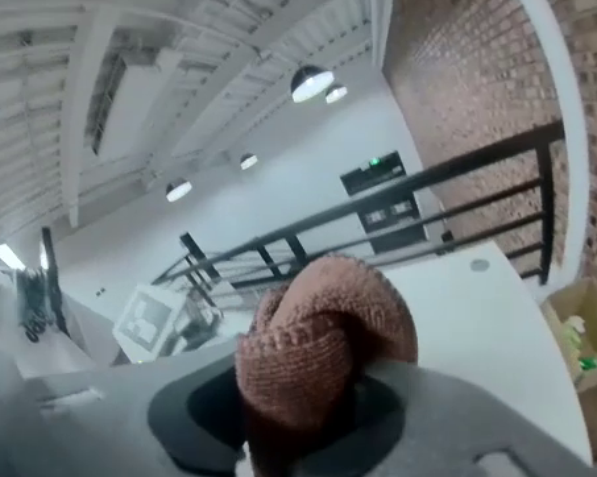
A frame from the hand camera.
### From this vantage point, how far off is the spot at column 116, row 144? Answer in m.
1.687

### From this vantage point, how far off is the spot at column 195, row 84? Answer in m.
2.164

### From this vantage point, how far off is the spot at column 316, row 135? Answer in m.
5.191

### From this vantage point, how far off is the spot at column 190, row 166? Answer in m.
4.795

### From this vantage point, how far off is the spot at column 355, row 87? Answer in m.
4.272

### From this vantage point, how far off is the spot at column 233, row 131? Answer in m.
4.380

